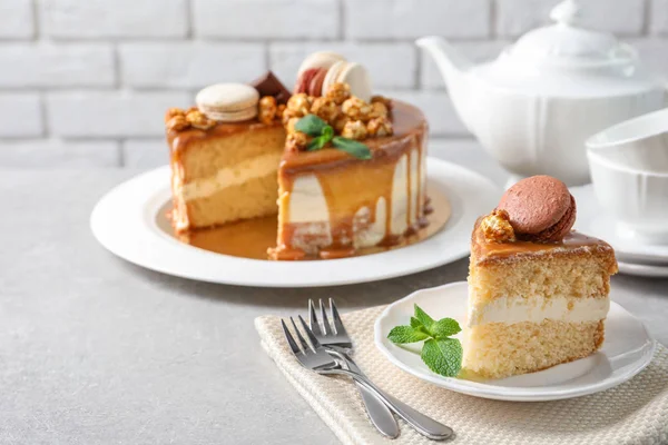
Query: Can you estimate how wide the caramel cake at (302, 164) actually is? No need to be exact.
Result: about 0.19 m
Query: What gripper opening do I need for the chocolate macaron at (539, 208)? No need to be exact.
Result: about 0.04 m
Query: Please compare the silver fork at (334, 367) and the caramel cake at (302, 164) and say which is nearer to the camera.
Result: the silver fork
